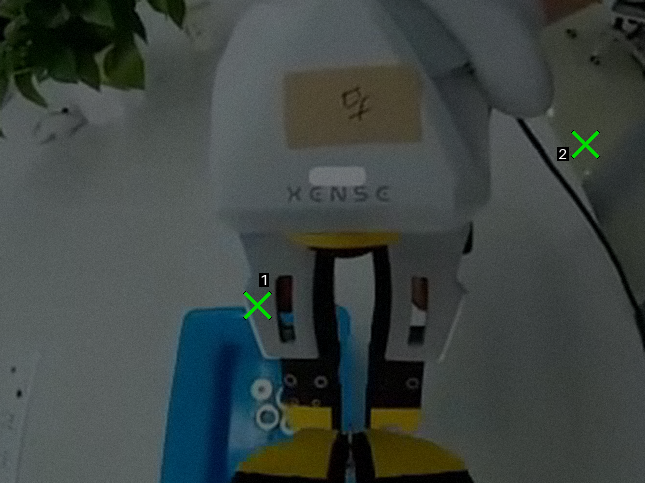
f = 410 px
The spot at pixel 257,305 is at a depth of 0.16 m.
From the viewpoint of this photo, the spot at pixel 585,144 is 1.35 m away.
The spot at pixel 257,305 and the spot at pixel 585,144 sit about 1.64 m from each other.
